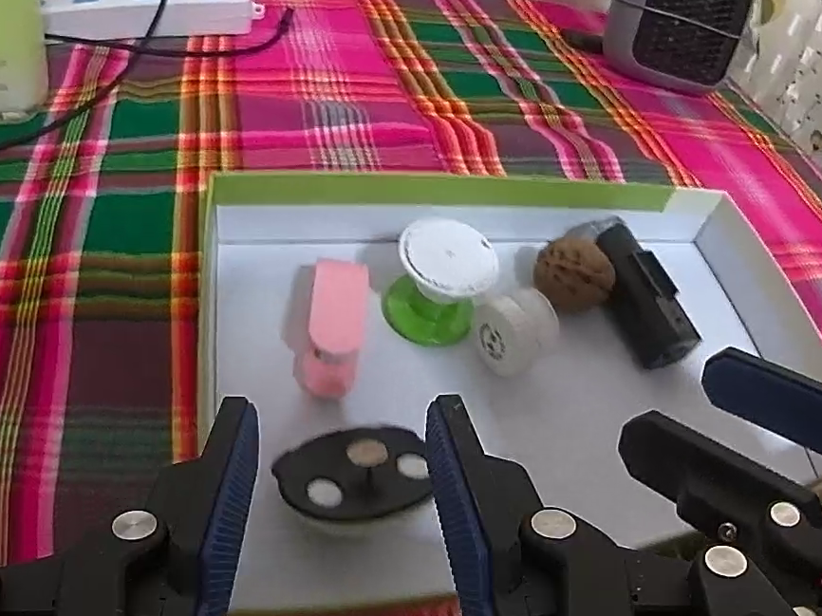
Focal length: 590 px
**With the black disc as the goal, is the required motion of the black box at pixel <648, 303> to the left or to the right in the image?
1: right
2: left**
2

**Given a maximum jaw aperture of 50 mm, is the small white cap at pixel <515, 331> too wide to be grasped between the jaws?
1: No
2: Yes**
1

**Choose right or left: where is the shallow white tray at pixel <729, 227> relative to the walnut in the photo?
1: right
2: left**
1

